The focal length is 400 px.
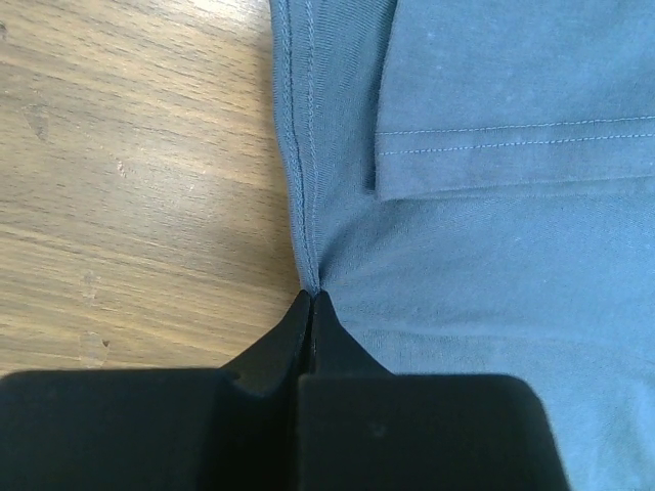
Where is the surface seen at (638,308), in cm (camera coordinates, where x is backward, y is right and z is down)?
(-18.3, 14.2, 2.6)

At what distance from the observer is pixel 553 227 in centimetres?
15.8

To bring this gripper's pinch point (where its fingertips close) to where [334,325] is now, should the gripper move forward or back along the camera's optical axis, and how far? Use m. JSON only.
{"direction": "back", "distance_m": 0.043}

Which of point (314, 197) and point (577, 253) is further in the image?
point (577, 253)

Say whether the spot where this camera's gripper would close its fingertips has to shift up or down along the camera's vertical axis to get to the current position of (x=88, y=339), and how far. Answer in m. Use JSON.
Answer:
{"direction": "down", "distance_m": 0.020}

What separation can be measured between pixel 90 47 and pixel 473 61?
4.75 inches

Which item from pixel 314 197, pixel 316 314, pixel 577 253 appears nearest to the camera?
pixel 316 314

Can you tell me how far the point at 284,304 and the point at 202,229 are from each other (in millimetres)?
46

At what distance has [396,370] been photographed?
0.18 metres

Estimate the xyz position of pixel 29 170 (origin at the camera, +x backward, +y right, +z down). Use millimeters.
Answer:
(-136, -104, -28)

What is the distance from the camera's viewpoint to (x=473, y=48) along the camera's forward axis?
12.9 cm

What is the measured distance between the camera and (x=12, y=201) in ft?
0.46

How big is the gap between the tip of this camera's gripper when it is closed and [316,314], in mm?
33

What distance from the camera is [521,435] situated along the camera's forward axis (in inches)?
1.20

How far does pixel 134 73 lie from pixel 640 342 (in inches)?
9.65

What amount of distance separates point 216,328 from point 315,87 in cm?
10.5

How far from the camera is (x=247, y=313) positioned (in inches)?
6.64

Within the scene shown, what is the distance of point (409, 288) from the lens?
163mm

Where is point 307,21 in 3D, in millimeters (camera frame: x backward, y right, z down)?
(-120, -7, -69)

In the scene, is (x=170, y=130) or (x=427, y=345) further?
(x=427, y=345)

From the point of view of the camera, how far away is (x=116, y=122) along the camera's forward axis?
13.1 centimetres

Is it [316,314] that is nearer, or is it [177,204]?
[316,314]

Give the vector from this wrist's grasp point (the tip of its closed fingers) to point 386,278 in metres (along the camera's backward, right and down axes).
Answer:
(-0.010, 0.028, -0.005)

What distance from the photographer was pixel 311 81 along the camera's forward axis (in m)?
0.13

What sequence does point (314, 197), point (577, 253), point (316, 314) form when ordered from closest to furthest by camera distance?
point (316, 314) → point (314, 197) → point (577, 253)

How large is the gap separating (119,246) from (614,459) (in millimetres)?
286

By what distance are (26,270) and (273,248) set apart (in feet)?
0.31
